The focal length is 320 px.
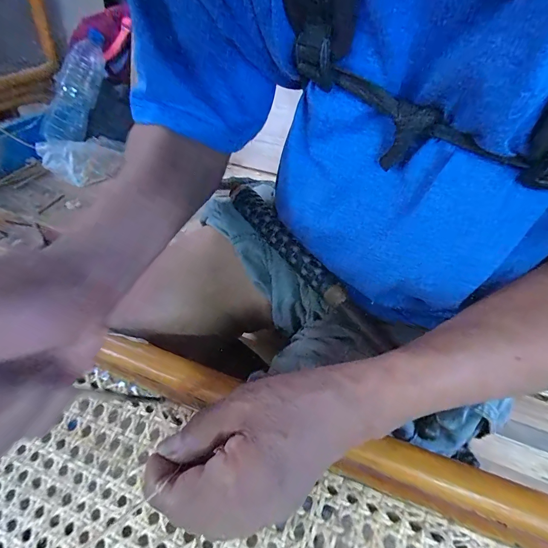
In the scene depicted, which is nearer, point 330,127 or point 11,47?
point 330,127

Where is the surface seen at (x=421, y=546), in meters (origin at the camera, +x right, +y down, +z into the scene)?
(0.088, 0.164, 0.196)

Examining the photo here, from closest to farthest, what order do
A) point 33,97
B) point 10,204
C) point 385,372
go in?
1. point 385,372
2. point 10,204
3. point 33,97

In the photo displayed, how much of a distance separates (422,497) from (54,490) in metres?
0.248

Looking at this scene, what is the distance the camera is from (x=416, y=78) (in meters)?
0.190

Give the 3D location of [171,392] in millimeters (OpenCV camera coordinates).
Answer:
(-80, 93, 253)

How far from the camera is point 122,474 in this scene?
22.6 cm

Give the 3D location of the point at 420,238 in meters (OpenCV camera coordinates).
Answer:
(0.104, -0.025, 0.233)

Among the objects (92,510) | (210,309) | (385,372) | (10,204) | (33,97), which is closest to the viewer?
(385,372)

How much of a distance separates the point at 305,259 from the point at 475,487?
211 mm

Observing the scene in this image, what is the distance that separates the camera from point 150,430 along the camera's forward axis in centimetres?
23.9

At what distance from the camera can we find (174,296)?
0.320m

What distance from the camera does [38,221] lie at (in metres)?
0.565

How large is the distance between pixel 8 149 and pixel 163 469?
758 mm

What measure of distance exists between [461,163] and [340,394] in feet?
0.524

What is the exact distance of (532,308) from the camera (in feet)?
0.676

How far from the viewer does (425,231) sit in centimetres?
22.9

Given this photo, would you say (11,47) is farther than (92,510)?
Yes

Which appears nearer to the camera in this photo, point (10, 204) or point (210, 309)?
point (210, 309)

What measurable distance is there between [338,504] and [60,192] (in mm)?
692

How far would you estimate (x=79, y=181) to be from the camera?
0.653 meters

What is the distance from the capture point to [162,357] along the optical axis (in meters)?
0.269

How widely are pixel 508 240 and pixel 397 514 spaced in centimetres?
18.9
